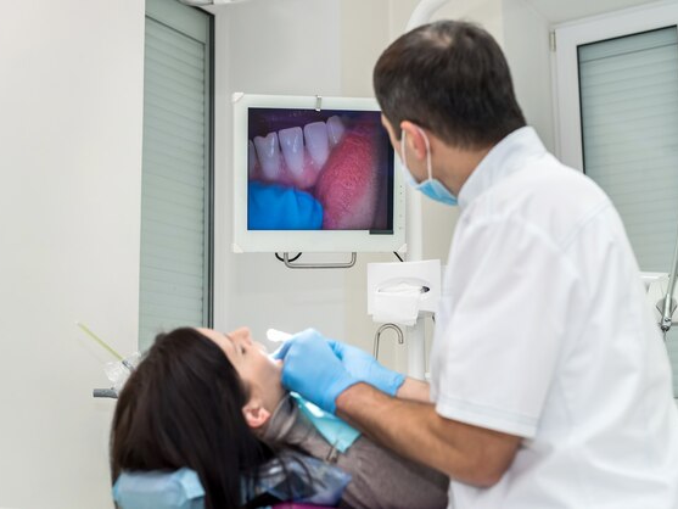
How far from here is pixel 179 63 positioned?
3.72m

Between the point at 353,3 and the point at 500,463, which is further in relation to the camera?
the point at 353,3

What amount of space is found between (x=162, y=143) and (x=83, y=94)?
36.9 inches

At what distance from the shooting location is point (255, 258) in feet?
12.0

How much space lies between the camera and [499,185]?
130 centimetres

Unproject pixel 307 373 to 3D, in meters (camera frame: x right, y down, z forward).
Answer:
(-0.05, 0.18, 1.46)

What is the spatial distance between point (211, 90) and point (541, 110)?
1.28 meters

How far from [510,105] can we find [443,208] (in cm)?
215

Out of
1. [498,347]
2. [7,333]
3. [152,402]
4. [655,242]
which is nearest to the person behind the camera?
[498,347]

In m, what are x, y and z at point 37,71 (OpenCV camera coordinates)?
(-0.78, -0.48, 2.51)

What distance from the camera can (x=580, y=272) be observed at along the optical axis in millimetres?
1231

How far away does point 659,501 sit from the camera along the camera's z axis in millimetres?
1227

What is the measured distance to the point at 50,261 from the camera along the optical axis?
8.17 ft

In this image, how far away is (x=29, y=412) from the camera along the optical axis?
7.90ft

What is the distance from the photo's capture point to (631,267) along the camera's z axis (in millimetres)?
1278

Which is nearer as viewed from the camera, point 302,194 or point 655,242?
point 302,194

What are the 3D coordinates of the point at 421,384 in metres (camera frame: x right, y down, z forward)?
(0.14, 0.22, 1.67)

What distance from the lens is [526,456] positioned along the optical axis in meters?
1.27

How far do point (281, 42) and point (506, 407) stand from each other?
2734 mm

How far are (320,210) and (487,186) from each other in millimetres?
1445

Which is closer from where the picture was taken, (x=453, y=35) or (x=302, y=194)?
(x=453, y=35)

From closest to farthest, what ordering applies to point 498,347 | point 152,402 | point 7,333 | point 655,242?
point 498,347
point 152,402
point 7,333
point 655,242

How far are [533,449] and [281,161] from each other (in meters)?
1.64
